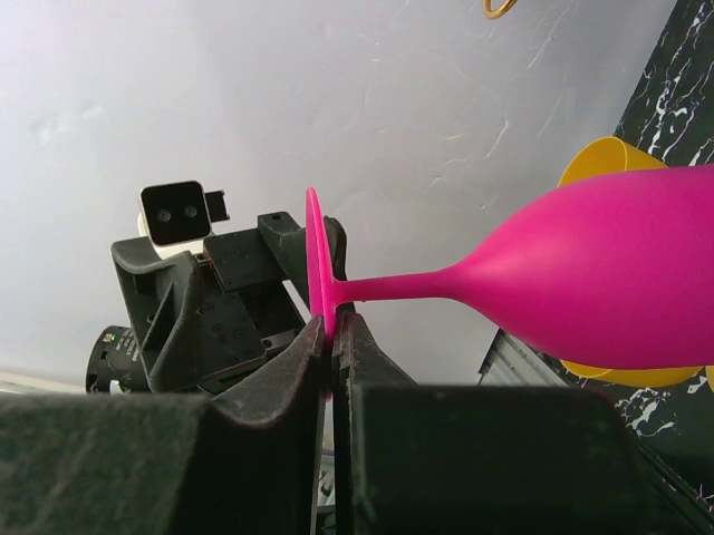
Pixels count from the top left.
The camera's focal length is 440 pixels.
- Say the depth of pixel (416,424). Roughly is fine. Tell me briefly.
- Pixel (416,424) has a depth from the camera of 3 centimeters.
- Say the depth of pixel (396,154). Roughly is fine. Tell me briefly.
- Pixel (396,154) has a depth from the camera of 61 centimeters.
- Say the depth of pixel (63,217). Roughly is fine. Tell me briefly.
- Pixel (63,217) has a depth from the camera of 59 centimeters.
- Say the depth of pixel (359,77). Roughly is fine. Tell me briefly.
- Pixel (359,77) has a depth from the camera of 57 centimeters.
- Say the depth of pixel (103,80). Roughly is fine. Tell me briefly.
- Pixel (103,80) has a depth from the camera of 54 centimeters.
